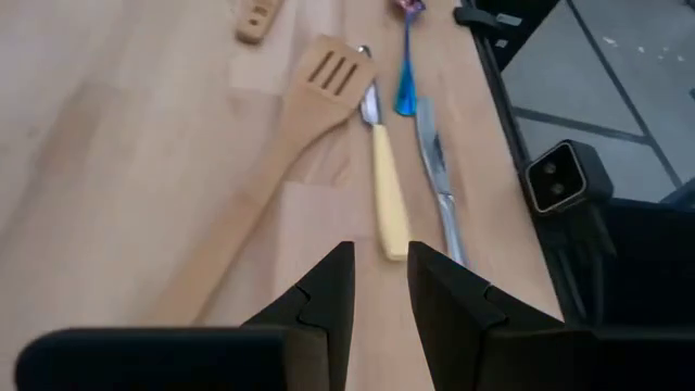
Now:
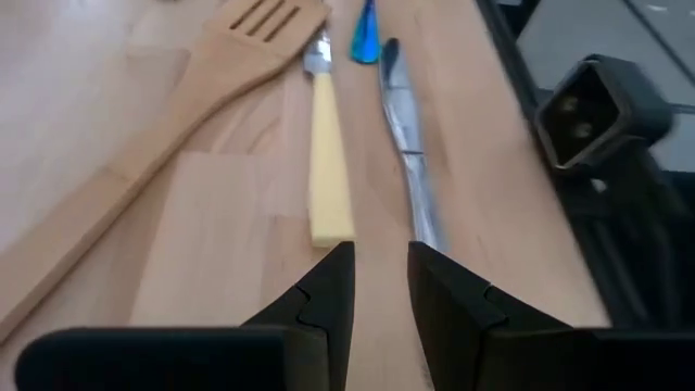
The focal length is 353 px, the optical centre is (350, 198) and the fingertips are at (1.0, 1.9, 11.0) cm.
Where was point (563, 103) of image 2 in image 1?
[546, 167]
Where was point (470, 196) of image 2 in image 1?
[481, 227]
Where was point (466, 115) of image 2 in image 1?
[477, 165]
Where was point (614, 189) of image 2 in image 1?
[572, 229]
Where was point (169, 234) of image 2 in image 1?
[288, 247]
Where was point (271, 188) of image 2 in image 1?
[351, 214]
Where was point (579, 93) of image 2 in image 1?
[557, 163]
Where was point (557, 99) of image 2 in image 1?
[542, 163]
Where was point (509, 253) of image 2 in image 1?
[505, 270]
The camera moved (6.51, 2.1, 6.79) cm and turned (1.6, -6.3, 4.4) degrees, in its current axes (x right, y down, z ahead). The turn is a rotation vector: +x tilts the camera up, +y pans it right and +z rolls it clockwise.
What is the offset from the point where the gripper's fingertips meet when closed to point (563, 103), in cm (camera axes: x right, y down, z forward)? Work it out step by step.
Match in image 1: (546, 167)
Lens distortion: small
Corrected for the turn = (546, 167) rotated by (-1.6, 6.3, -4.4) degrees = (597, 158)
Parallax in y = 158 - 103 = 55 px
Pixels from centre = 158 - 198 = -40 px
Depth = (focal length * move down - pixels from centre * move ahead) / parallax = (353 * 2.1 - (-40) * 6.79) / 55 = (741.3 - (-271.6)) / 55 = 1012.9 / 55 = 18.4 cm
Right of the camera = (x - centre x) * depth / focal length = (563 - 350) * 18.4 / 353 = 11.1 cm
Down from the camera = (y - centre y) * depth / focal length = (103 - 198) * 18.4 / 353 = -5.0 cm
Offset = (right, down, depth) - fingertips = (11.1, -5.0, 18.4) - (1.0, 1.9, 11.0) = (10.1, -6.9, 7.4) cm
Would closing now pinch that exact spot? no
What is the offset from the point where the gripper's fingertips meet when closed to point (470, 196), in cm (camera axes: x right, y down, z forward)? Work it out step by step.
Match in image 1: (481, 227)
Lens distortion: small
Corrected for the turn = (481, 227) rotated by (-1.6, 6.3, -4.4) degrees = (530, 226)
Parallax in x = 530 - 470 = 60 px
Pixels from centre = 530 - 350 = 180 px
Depth = (focal length * move right - pixels from centre * move ahead) / parallax = (353 * 6.51 - 180 * 6.79) / 60 = (2298.03 - 1222.2) / 60 = 1075.83 / 60 = 17.9 cm
Right of the camera = (x - centre x) * depth / focal length = (470 - 350) * 17.9 / 353 = 6.1 cm
Down from the camera = (y - centre y) * depth / focal length = (196 - 198) * 17.9 / 353 = -0.1 cm
Offset = (right, down, depth) - fingertips = (6.1, -0.1, 17.9) - (1.0, 1.9, 11.0) = (5.1, -2.0, 6.9) cm
Would closing now pinch that exact spot? no
